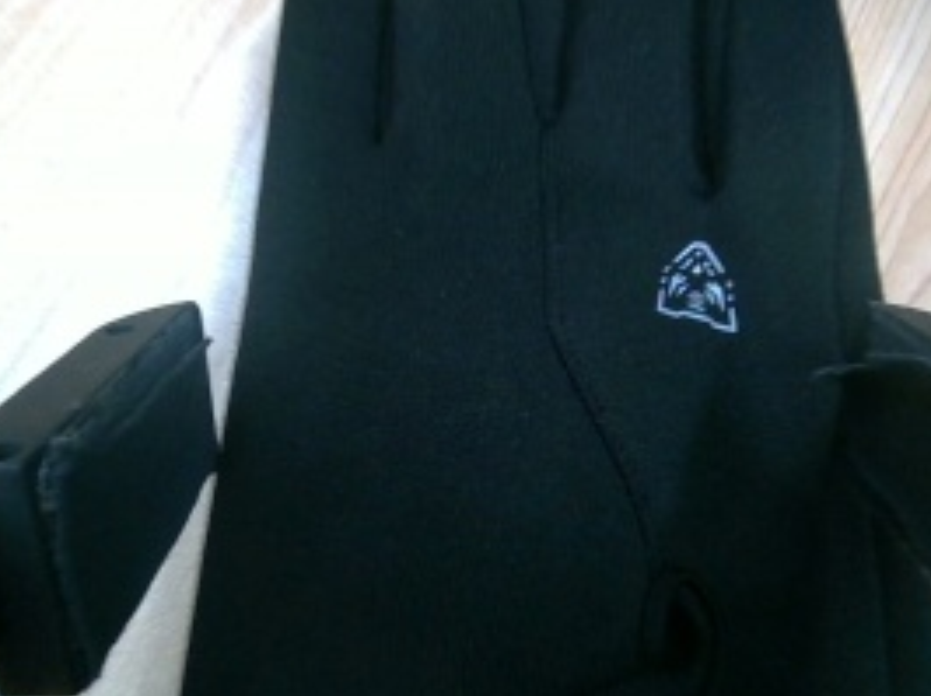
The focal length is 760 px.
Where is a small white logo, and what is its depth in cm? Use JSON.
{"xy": [694, 285], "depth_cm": 12.4}
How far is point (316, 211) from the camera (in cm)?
12.4
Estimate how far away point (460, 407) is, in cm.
11.0
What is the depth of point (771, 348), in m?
0.118
